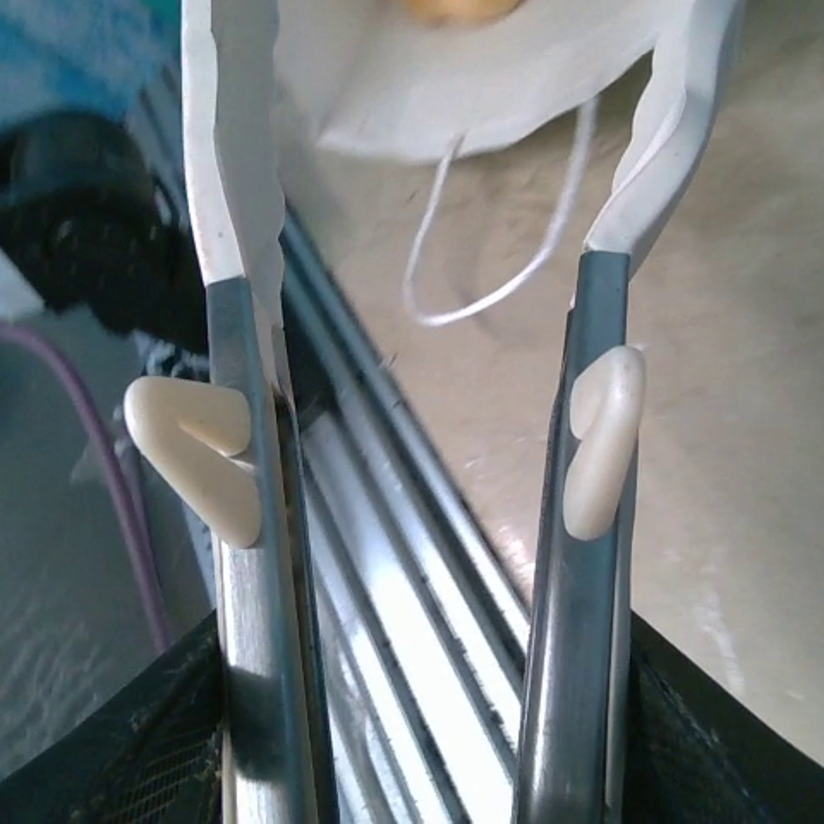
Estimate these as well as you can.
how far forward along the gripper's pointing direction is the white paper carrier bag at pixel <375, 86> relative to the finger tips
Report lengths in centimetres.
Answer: That'd be 33.4 centimetres.
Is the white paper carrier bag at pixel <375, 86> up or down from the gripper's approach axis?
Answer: Move up.
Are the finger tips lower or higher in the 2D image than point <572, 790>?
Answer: The finger tips are higher in the 2D image.
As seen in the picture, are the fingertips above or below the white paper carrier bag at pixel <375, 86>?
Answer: The fingertips appear below the white paper carrier bag at pixel <375, 86> in the picture.
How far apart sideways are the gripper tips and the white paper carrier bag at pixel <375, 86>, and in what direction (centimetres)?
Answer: About 2.5 centimetres to the left, I think.
